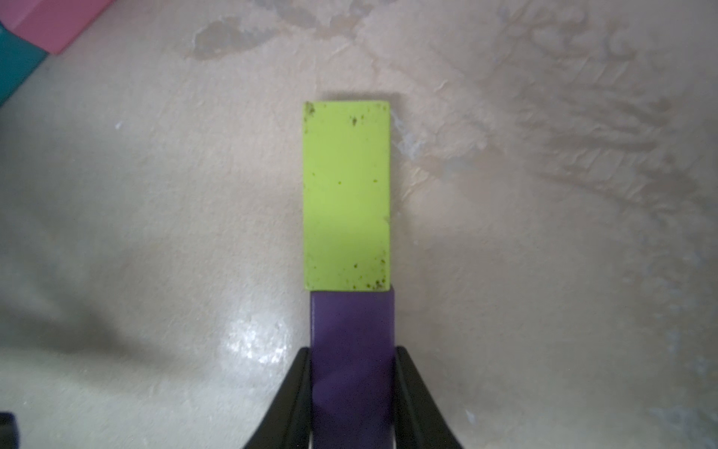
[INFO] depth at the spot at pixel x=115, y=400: 4.2 in
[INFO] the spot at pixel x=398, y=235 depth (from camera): 4.0 in
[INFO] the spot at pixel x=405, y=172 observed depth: 4.0 in
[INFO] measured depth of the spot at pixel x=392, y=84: 4.0 in
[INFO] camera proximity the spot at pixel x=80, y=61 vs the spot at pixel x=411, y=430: The spot at pixel x=411, y=430
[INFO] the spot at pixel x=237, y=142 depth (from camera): 4.0 in
